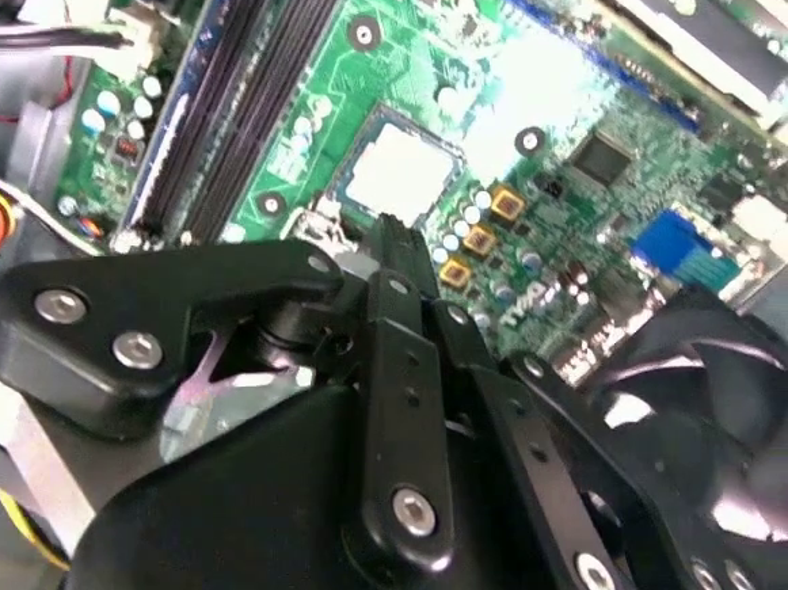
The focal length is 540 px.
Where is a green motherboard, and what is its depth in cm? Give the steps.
Location: (533, 143)
Edges: (306, 68), (747, 248)
Size in the image = sqrt((747 - 306)^2 + (248 - 68)^2) = 476 px
Real size ≈ 18.5 cm
Distance = focal length * real size / size in the image = 540 * 18.5 / 476 = 21.0 cm
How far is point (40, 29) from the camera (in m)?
0.148
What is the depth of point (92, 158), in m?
0.214
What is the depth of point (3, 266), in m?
0.246
